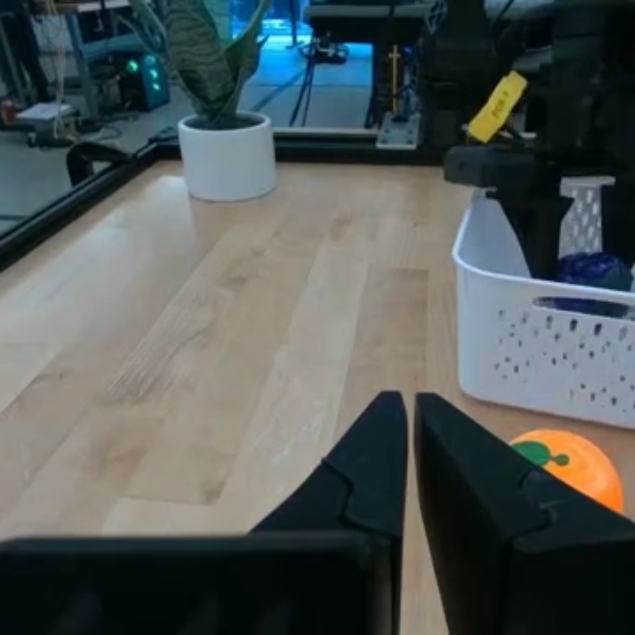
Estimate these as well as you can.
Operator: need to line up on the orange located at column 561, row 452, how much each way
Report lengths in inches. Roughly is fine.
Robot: 3 to the right, then 3 down
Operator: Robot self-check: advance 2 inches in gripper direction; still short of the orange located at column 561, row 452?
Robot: yes
